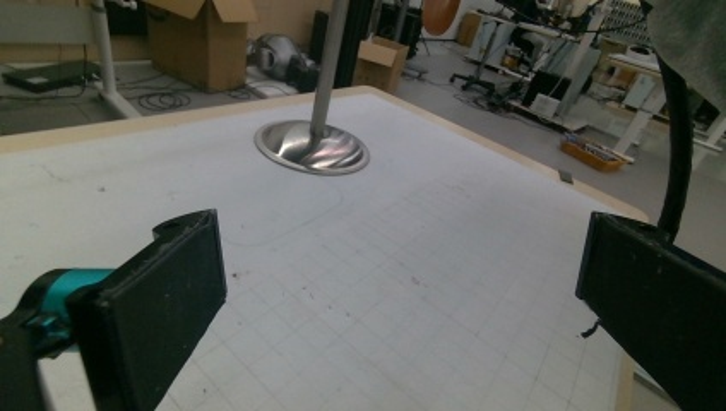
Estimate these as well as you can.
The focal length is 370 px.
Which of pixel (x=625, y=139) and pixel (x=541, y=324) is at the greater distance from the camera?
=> pixel (x=625, y=139)
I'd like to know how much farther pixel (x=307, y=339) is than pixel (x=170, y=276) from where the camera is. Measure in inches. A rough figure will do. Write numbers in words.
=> seven inches
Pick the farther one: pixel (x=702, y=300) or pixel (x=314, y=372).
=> pixel (x=314, y=372)
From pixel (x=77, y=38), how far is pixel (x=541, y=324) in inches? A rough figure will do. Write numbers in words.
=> eighty-three inches
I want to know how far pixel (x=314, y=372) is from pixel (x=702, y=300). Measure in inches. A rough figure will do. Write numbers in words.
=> eight inches
